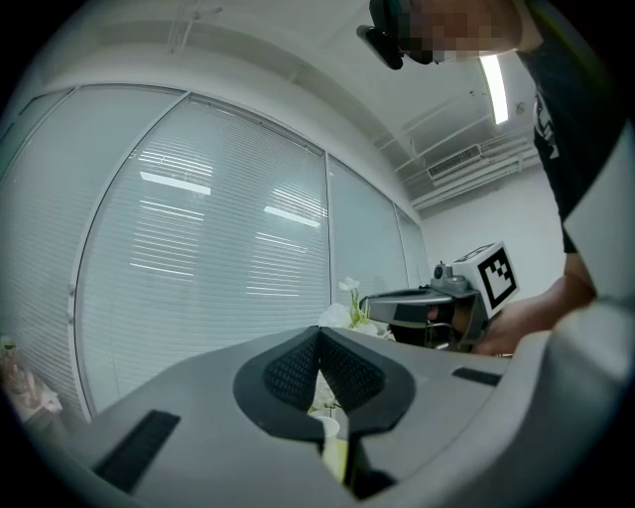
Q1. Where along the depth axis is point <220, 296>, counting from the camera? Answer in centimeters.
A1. 48.9 centimeters

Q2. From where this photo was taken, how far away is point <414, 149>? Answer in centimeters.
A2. 185.6 centimeters

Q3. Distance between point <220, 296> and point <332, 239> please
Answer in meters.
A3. 0.656 meters

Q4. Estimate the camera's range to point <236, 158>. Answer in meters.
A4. 0.647 meters

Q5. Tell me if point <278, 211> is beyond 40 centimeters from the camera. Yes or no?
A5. yes

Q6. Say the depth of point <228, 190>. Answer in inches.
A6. 23.3 inches

